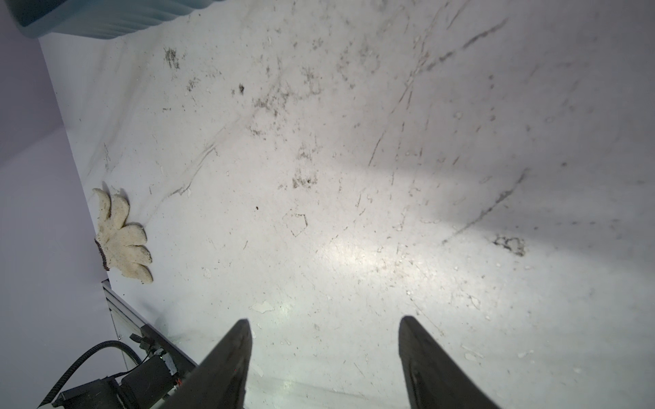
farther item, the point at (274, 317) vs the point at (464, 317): The point at (274, 317)
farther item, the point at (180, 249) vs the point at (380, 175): The point at (180, 249)
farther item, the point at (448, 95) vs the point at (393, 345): The point at (393, 345)
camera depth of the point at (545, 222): 10.7 cm
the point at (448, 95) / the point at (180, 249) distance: 32.8 cm
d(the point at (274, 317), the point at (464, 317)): 16.9 cm
